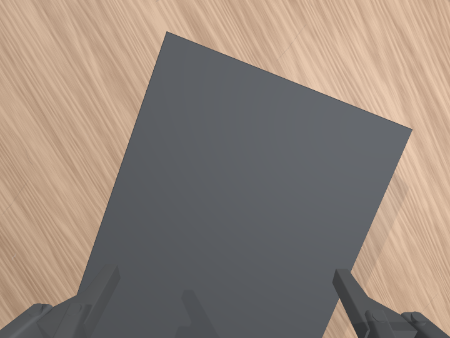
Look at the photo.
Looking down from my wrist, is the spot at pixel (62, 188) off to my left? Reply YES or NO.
YES.
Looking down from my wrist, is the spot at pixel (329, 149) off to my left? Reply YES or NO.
NO.
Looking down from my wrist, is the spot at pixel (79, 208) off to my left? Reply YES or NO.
YES.
